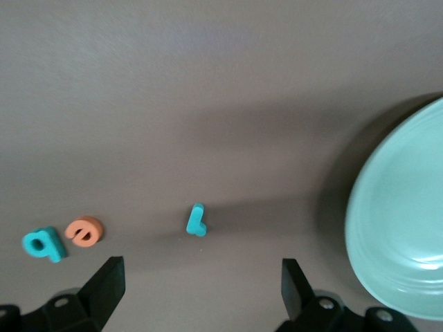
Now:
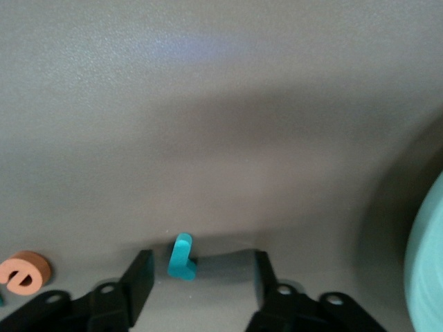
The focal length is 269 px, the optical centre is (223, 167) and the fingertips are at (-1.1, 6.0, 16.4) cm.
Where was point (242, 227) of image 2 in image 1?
[238, 199]
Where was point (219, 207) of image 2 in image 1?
[222, 185]
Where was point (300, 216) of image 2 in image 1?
[278, 192]
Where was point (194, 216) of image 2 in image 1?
[205, 191]
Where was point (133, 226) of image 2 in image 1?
[163, 198]
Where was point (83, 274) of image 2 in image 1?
[125, 232]
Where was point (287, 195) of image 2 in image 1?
[269, 177]
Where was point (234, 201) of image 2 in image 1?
[233, 181]
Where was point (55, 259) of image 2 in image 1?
[107, 222]
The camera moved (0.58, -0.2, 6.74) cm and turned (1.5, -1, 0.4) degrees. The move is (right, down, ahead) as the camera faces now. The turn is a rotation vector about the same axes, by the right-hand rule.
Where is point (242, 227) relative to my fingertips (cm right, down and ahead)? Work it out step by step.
Same point in image 1: (238, 199)
Lens distortion: small
With the camera's turn undone = (238, 199) rotated by (-1.5, 1, -0.4) degrees = (243, 206)
Shift in y = 206 - 227 = -21 px
Pixels from centre = 206 - 167 = 39 px
Depth = (focal length * move down - pixels from centre * move ahead) / shift = (269 * (-0.2) - 39 * 6.74) / (-21) = (-53.8 - 262.86) / (-21) = -316.66 / (-21) = 15.1 cm
Right of the camera = (x - centre x) * depth / focal length = (242 - 223) * 15.1 / 269 = 1.1 cm
Down from the camera = (y - centre y) * depth / focal length = (227 - 167) * 15.1 / 269 = 3.4 cm
Offset = (right, down, depth) - fingertips = (1.1, 3.4, 15.1) - (-1.1, 6.0, 16.4) = (2.2, -2.6, -1.3) cm
Between the fingers? no
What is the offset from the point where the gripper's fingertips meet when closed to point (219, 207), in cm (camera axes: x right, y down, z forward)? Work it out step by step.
Same point in image 1: (222, 185)
Lens distortion: small
With the camera's turn undone = (222, 185) rotated by (-1.5, 1, -0.4) degrees = (227, 192)
Shift in y = 192 - 207 = -15 px
Pixels from centre = 192 - 167 = 25 px
Depth = (focal length * move down - pixels from centre * move ahead) / shift = (269 * (-0.2) - 25 * 6.74) / (-15) = (-53.8 - 168.5) / (-15) = -222.3 / (-15) = 14.8 cm
Right of the camera = (x - centre x) * depth / focal length = (219 - 223) * 14.8 / 269 = -0.2 cm
Down from the camera = (y - centre y) * depth / focal length = (207 - 167) * 14.8 / 269 = 2.2 cm
Offset = (right, down, depth) - fingertips = (-0.2, 2.2, 14.8) - (-1.1, 6.0, 16.4) = (0.9, -3.8, -1.6) cm
Between the fingers? no
